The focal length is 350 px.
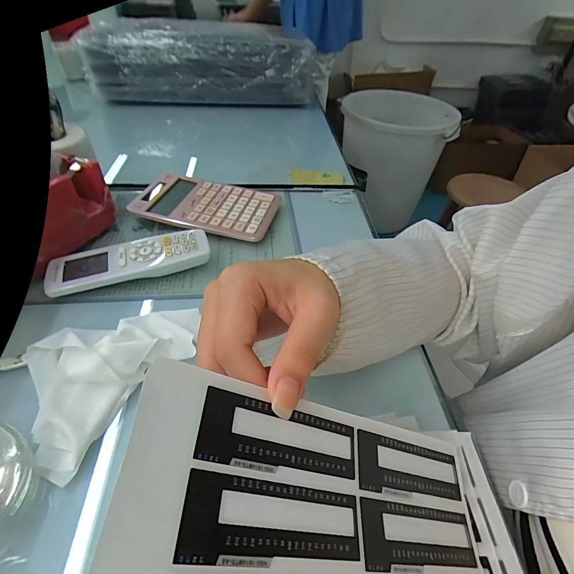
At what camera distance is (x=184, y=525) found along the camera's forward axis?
126mm

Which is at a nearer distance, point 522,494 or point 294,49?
point 522,494

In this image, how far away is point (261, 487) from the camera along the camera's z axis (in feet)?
0.489

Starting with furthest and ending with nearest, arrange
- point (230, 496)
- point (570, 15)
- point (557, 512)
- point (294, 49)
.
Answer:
point (570, 15), point (294, 49), point (557, 512), point (230, 496)

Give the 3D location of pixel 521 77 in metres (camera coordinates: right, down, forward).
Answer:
(1.325, -1.181, 1.990)

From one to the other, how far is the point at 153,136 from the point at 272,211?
0.566 m

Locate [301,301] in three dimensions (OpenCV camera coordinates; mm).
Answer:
(8, 8, 194)

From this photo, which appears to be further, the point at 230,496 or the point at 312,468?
the point at 312,468

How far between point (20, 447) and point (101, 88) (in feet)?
2.586

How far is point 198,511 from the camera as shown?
13.1 centimetres

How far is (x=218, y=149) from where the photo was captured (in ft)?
2.892

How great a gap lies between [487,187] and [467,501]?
126.9cm

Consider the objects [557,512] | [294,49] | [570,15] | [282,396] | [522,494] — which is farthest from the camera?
[570,15]

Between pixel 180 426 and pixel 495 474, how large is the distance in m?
0.250

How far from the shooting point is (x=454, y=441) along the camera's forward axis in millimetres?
253

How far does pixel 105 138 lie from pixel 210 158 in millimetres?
257

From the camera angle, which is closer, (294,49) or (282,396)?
(282,396)

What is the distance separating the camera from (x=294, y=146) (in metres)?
0.830

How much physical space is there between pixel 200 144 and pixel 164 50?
0.200m

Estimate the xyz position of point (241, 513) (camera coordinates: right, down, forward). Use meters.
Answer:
(-0.018, 0.089, 0.139)

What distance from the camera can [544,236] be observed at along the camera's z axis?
238 mm

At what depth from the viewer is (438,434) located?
25.5cm

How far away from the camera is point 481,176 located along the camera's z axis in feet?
4.106
